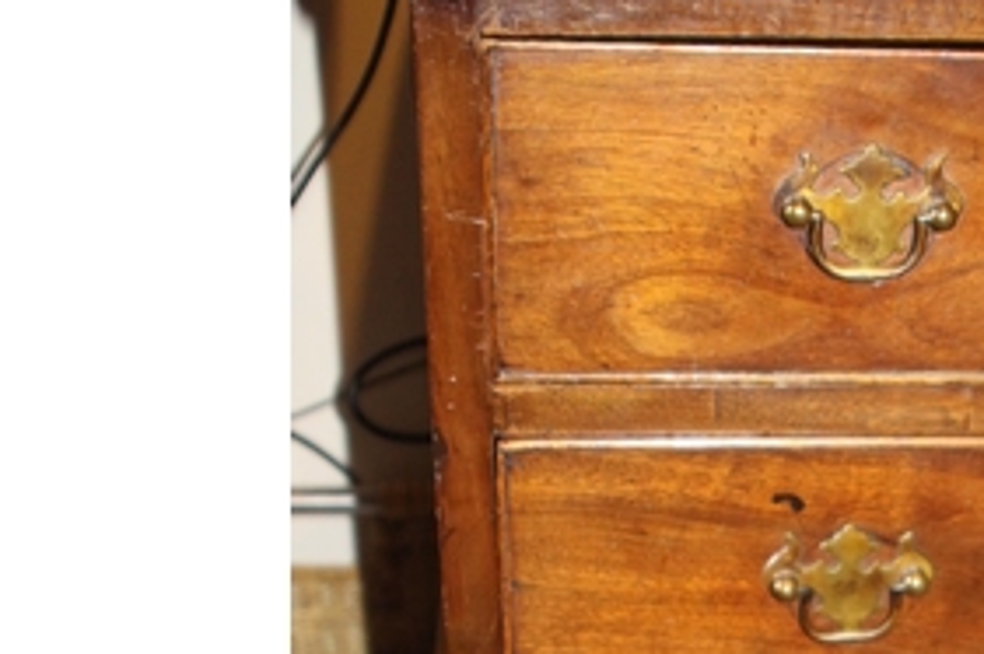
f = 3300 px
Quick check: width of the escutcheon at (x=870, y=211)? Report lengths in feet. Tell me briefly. Looks like 0.3 ft.
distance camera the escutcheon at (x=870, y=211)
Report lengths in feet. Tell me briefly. I'd estimate 5.1 ft.
